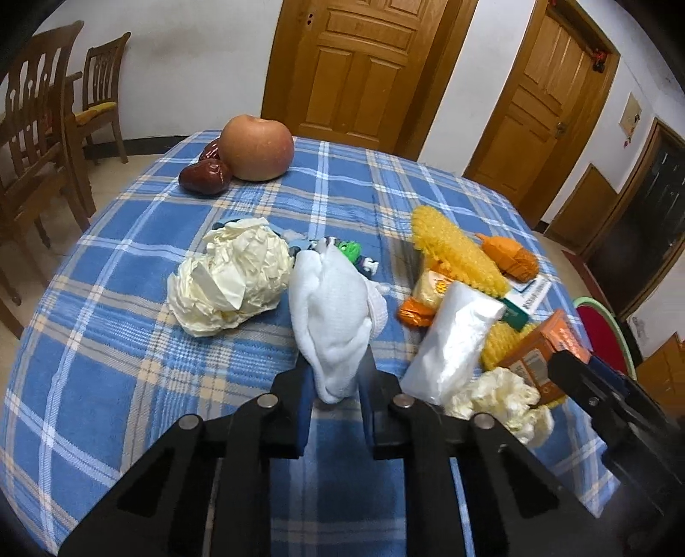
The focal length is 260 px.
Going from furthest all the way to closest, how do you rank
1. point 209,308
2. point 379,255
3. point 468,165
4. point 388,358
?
1. point 468,165
2. point 379,255
3. point 388,358
4. point 209,308

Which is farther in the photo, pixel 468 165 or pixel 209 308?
pixel 468 165

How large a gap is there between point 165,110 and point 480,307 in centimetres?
180.9

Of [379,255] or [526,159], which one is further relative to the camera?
[526,159]

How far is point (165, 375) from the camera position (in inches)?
4.28

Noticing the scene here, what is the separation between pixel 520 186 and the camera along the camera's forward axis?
1770 mm

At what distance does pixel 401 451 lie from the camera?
65 mm

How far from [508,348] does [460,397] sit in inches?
3.32

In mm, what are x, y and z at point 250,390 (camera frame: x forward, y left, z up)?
(117, 44, -53)

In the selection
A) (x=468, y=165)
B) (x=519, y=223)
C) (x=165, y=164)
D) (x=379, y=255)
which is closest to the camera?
(x=379, y=255)

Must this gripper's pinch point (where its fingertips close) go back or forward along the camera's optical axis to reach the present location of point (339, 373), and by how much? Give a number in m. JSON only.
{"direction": "back", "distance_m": 0.025}

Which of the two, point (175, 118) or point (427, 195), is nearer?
point (427, 195)

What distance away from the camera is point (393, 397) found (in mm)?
79

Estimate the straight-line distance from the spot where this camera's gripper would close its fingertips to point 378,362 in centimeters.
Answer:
2.8

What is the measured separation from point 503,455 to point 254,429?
0.235 ft

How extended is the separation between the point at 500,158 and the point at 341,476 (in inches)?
87.24

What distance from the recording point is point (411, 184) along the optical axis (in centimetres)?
30.8

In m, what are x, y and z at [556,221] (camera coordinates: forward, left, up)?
(1.766, -2.005, 0.574)

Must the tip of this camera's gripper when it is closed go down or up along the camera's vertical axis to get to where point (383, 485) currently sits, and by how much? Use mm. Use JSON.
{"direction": "down", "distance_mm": 62}

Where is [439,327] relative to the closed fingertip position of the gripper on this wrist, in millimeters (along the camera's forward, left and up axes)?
(2, -53, 12)

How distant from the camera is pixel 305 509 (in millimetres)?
84

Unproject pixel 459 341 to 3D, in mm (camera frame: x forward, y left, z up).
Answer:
(122, -61, -29)

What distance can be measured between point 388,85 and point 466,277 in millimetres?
1660

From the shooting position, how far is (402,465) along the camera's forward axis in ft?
0.35

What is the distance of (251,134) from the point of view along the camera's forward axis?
0.20 m

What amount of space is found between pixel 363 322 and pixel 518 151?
2249mm

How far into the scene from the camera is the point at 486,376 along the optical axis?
0.340 feet
